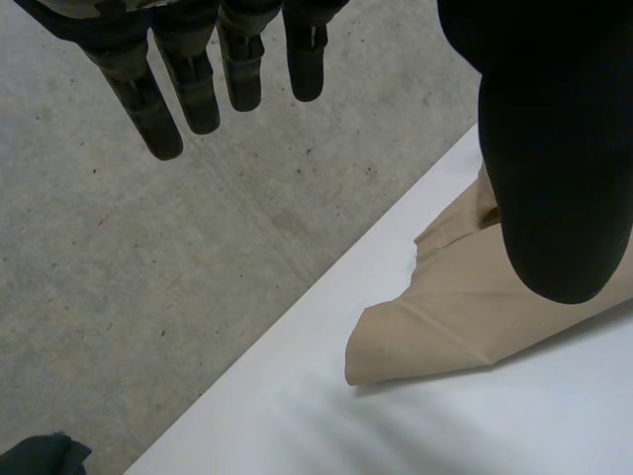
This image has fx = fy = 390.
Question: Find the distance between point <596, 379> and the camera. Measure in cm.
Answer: 20 cm, roughly.

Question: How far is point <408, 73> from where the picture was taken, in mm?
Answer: Depth: 738 mm.

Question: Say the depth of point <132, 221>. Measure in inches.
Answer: 20 in from the camera.

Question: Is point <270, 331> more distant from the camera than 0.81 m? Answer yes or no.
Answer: No

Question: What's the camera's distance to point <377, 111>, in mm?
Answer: The camera is 699 mm from point <377, 111>.

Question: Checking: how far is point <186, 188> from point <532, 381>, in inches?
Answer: Estimated: 19 in.

